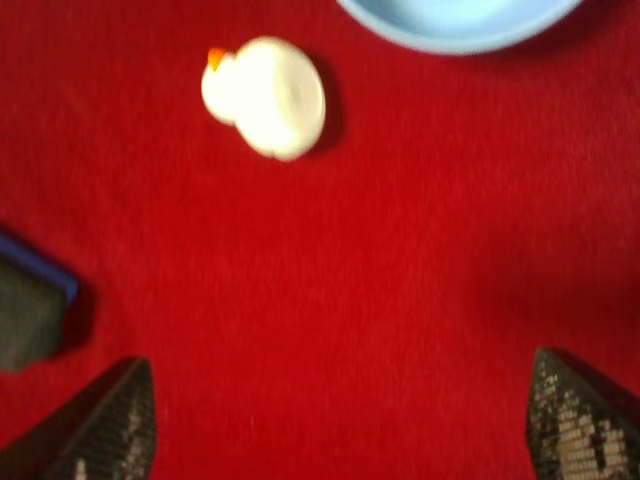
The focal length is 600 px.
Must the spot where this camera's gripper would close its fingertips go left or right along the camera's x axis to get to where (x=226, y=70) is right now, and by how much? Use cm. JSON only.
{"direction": "left", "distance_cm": 4.3}

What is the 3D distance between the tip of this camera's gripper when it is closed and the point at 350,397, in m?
0.213

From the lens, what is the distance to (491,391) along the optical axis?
32.3 centimetres

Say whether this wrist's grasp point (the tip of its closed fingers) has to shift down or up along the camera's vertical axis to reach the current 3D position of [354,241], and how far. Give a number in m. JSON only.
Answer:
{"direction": "up", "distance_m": 0.032}

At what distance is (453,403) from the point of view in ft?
1.068

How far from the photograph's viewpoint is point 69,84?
0.277 m

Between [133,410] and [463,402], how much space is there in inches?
9.48

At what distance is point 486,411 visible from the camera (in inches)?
12.86

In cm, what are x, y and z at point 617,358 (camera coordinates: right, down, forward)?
(15.5, 6.0, 31.6)

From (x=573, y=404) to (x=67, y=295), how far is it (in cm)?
24.7

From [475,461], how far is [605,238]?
5.50 inches

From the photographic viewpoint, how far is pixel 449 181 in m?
0.288

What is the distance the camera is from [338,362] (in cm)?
31.9

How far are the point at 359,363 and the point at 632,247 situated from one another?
147 mm

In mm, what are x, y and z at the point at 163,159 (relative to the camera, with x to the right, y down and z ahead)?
(-73, -40, 287)

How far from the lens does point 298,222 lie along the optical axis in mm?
296

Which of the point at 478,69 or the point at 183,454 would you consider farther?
the point at 183,454

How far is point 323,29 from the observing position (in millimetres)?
268

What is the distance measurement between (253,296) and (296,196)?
0.187 ft

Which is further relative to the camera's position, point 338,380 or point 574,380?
point 338,380

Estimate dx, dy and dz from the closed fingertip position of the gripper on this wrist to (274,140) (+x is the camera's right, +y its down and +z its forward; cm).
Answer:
(-2.3, -7.4, 13.2)

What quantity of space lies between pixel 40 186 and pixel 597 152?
26.3cm

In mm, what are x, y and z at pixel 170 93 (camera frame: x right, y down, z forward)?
(-67, -69, 277)

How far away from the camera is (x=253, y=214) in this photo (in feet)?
0.966

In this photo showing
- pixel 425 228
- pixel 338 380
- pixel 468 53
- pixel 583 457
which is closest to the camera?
pixel 583 457

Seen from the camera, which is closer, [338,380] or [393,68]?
[393,68]

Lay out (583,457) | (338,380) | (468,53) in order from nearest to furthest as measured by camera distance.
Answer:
(583,457), (468,53), (338,380)
